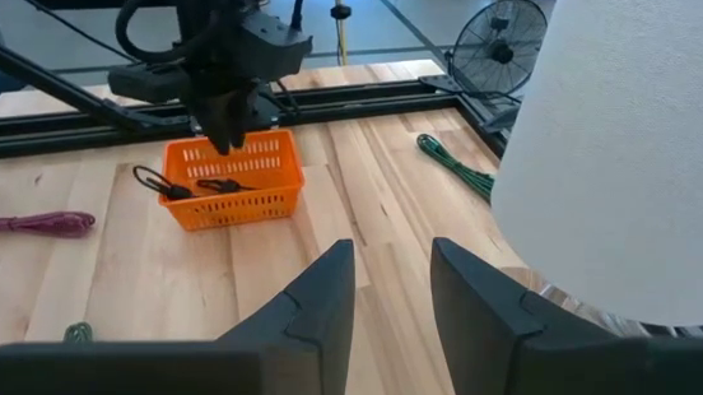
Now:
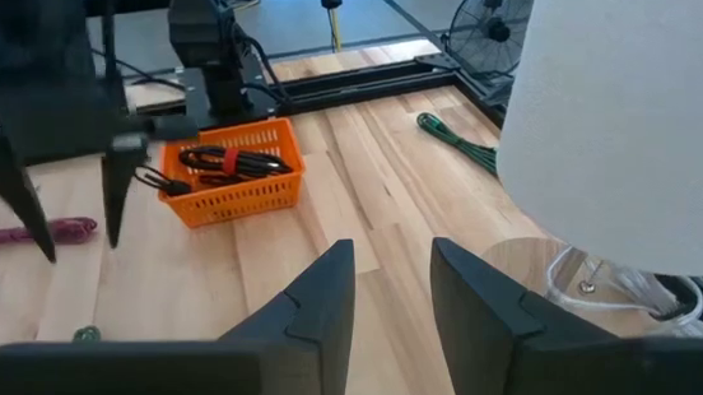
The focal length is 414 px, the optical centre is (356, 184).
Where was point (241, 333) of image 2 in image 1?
on the gripper
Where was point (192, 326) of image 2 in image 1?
[183, 330]
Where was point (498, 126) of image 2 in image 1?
[497, 155]
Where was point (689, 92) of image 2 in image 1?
[672, 161]
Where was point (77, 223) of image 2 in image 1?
[75, 217]
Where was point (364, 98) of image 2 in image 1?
[367, 114]
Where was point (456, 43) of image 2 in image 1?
[459, 61]
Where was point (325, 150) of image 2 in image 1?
[325, 164]
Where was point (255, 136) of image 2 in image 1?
[257, 145]
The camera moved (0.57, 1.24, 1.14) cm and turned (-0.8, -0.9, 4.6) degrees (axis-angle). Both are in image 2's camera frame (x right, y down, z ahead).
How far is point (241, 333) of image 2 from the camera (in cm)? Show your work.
Same point in image 1: it moves with the camera, so can't triangulate
Depth ≈ 6.0 cm
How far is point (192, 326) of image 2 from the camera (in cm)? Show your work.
Same point in image 1: (183, 330)
Lens distortion: small
Without the rotation = (183, 330) rotated by (0.8, 0.9, -4.6) degrees = (203, 336)
Disparity in x = 203 - 192 = 11 px
Pixels from centre = 203 - 356 = -153 px
Depth = (focal length × move right - pixels from centre × move ahead) / disparity = (414 × 0.57 - (-153) × 1.14) / 11 = (235.98 - (-174.42)) / 11 = 410.4 / 11 = 37.3 cm
